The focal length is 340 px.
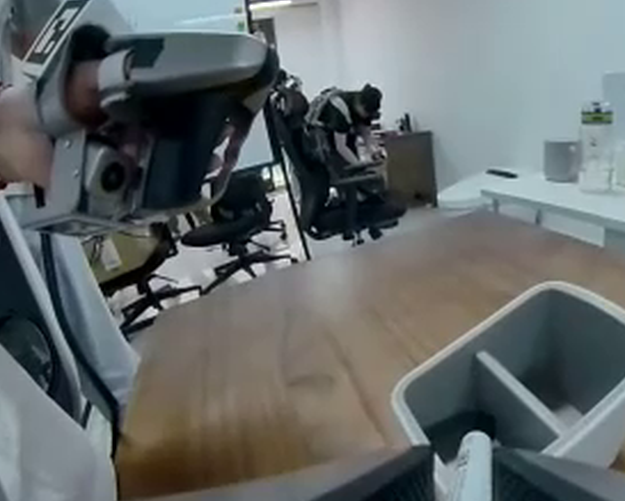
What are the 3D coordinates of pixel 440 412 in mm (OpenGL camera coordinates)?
(73, -102, -191)

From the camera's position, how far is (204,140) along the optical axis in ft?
0.77

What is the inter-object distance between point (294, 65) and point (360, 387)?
5362mm

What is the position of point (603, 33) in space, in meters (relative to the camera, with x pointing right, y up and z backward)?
(1.269, 1.144, -1.139)

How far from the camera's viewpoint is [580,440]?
0.325ft

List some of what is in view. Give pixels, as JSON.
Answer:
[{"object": "grey pen holder", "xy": [616, 390]}]

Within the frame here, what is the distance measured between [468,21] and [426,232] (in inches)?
94.89

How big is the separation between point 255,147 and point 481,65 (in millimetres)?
1789

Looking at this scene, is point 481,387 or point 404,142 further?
point 404,142

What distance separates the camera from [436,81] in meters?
2.74

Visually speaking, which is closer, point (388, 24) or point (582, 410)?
point (582, 410)

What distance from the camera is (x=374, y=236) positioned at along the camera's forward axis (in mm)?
2120

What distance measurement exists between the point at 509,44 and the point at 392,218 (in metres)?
1.38

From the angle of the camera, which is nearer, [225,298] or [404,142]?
[225,298]

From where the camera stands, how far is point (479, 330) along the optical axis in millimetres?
188

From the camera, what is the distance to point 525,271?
14.66 inches

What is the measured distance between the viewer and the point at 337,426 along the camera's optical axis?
0.827ft

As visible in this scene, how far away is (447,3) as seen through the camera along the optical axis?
7.570 ft
